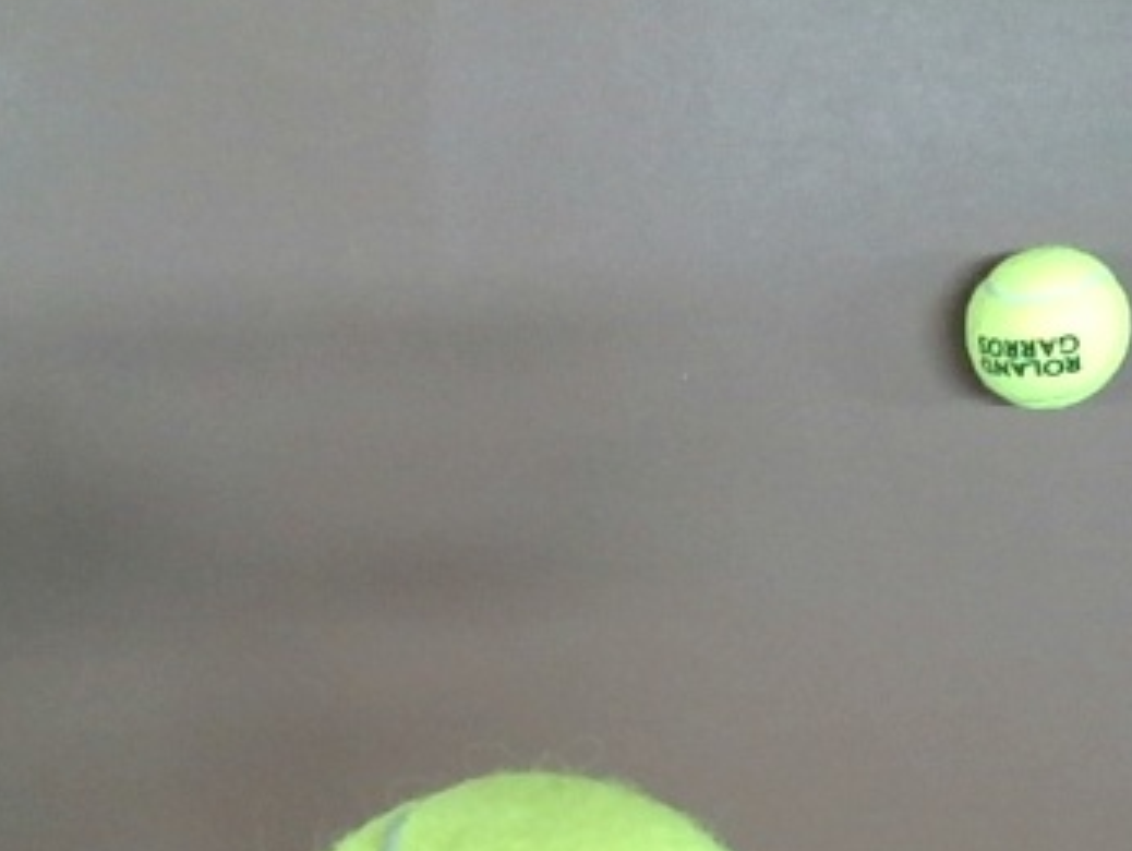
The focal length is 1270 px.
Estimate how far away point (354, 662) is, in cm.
63.8
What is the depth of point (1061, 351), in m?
0.52
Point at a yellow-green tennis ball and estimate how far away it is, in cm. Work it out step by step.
Location: (1048, 319)
Endpoints: (966, 327), (1130, 327)
Size in pixels = 1130 - 966 = 164 px
Real size ~ 6.6 cm
Distance from the camera = focal length * real size / size in pixels = 1270 * 6.6 / 164 = 51.1 cm
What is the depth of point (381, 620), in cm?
63.1
